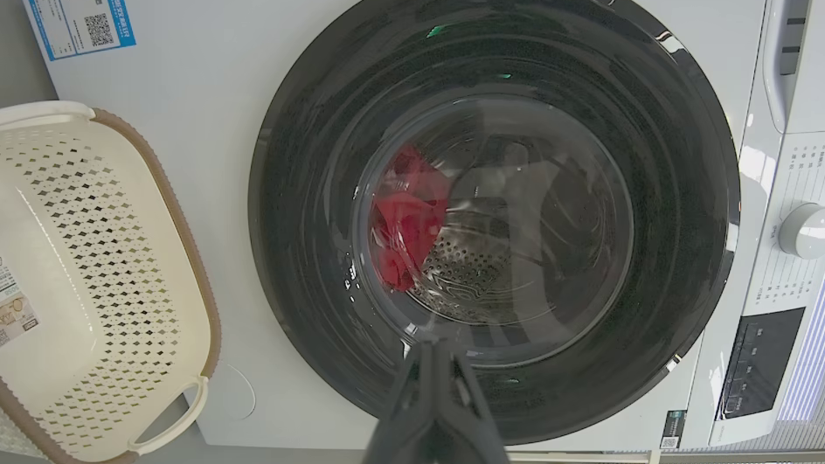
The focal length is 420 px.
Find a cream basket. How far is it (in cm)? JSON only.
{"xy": [52, 328], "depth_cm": 40.1}
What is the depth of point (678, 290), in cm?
39.6
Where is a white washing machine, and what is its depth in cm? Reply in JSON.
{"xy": [457, 146], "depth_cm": 45.3}
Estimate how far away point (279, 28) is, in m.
0.35
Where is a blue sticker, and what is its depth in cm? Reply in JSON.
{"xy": [80, 13], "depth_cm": 35.6}
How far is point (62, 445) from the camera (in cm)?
33.8
